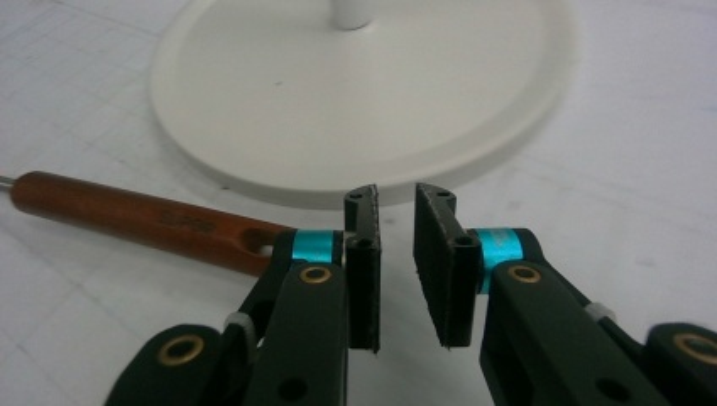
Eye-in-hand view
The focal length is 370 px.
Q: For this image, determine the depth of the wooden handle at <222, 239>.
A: 117 millimeters
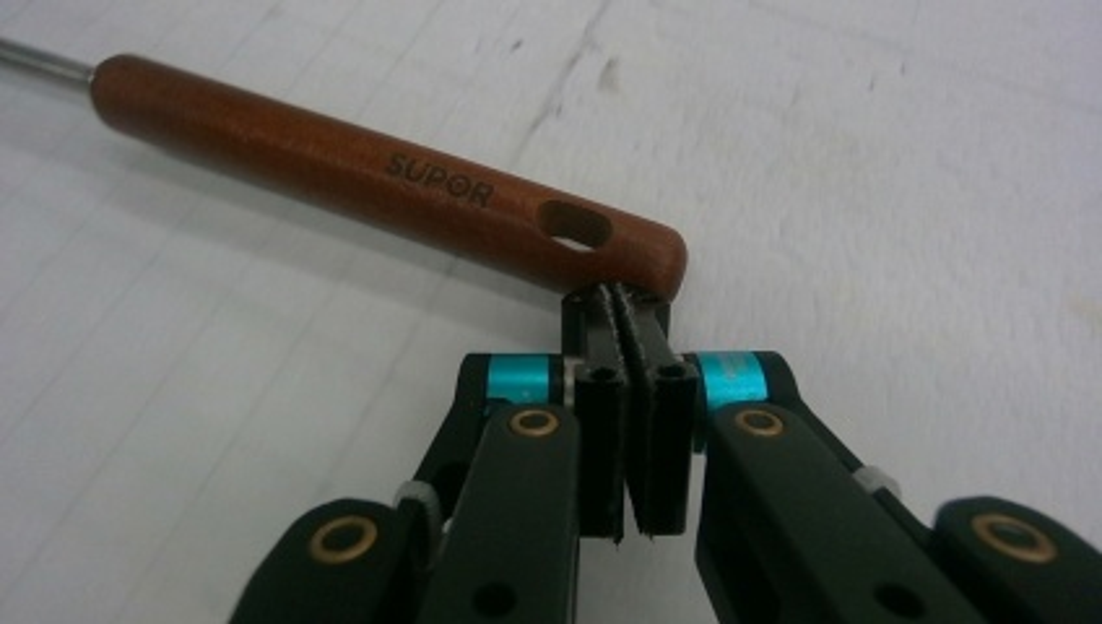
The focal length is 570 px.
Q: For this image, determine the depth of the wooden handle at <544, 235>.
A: 96 millimeters
